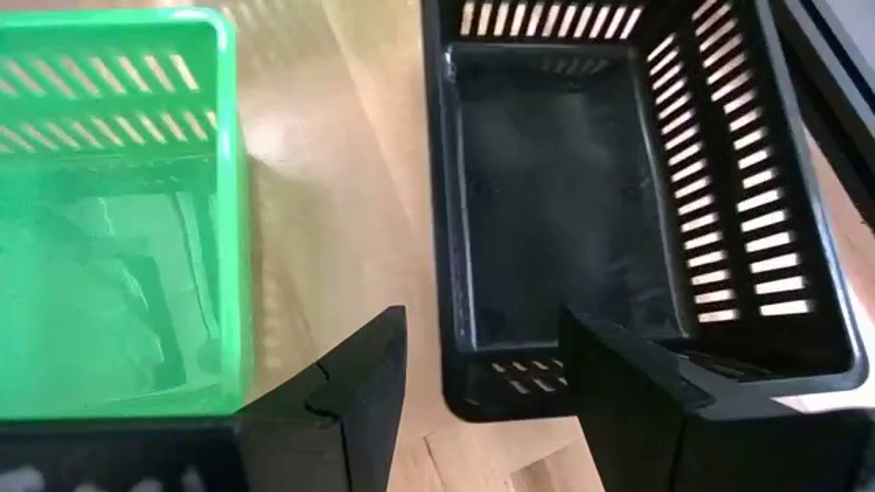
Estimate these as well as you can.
How much should the hand move in the plane at right angles to the fingers to point right at the black basket at pixel 600,192 (centimetres)? Digits only. Use signs: + is left and up.
Answer:
-4.8, +1.5
What's the range from the camera to the black basket at pixel 600,192 (centimetres)? Digits only.
Answer:
17.0
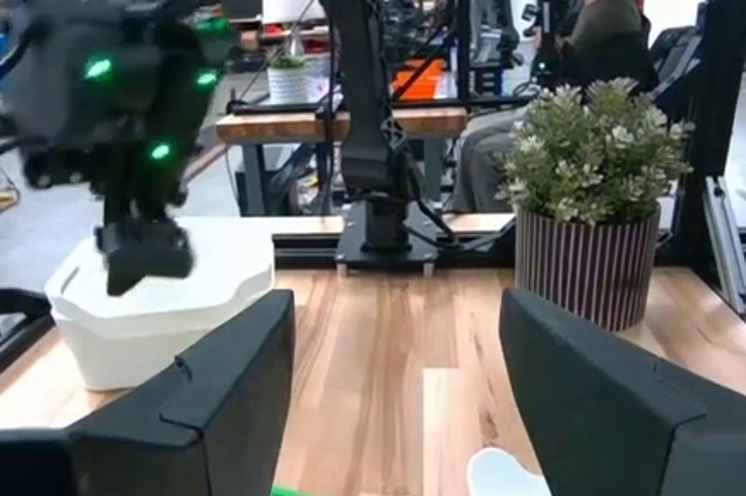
What's the range from the camera to the potted plant at pixel 591,199 (centimetres)? Digits only.
Answer:
49.0
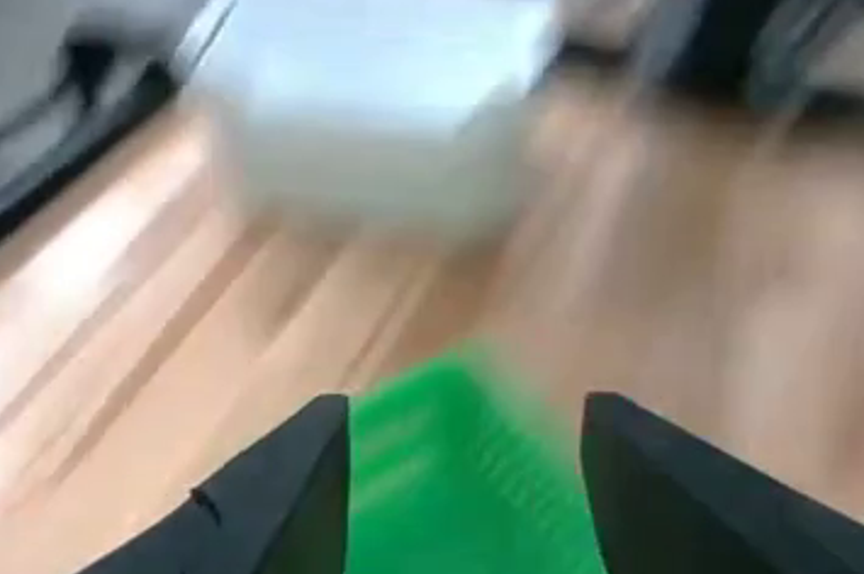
What's the range from the camera to the slanted green basket at pixel 458,546 (centimetres)? Digits only.
Answer:
31.9
